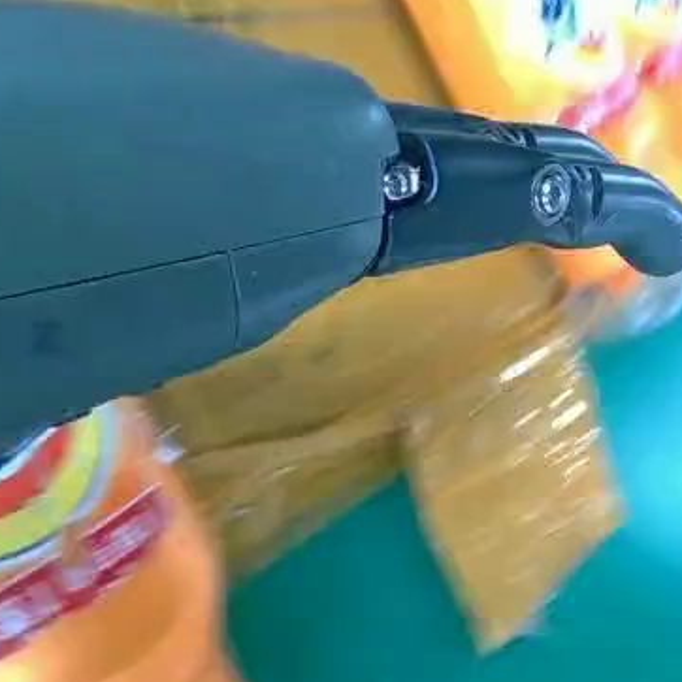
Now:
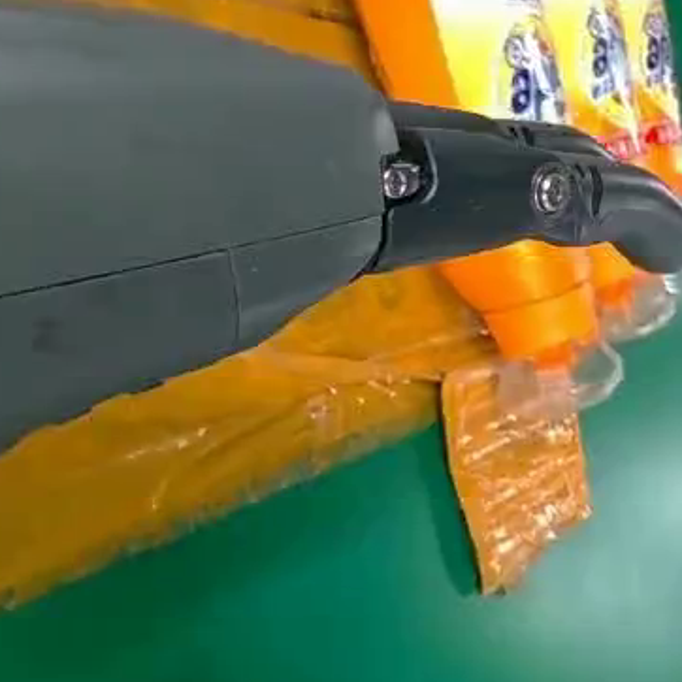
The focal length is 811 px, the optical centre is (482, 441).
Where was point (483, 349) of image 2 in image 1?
[459, 374]
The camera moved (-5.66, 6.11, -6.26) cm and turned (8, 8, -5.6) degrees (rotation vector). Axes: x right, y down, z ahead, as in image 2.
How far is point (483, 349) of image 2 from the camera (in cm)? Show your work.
Same point in image 1: (459, 374)
Lens distortion: small
Corrected for the turn = (459, 374) rotated by (-8, -8, 5.6) degrees = (346, 480)
Disparity in x = 346 − 483 = -137 px
Pixels from centre = 346 − 482 = -136 px
Depth = (focal length × move right − pixels from centre × move ahead) / disparity = (811 × (-5.66) − (-136) × (-6.26)) / (-137) = (-4590.26 − 851.36) / (-137) = -5441.62 / (-137) = 39.7 cm
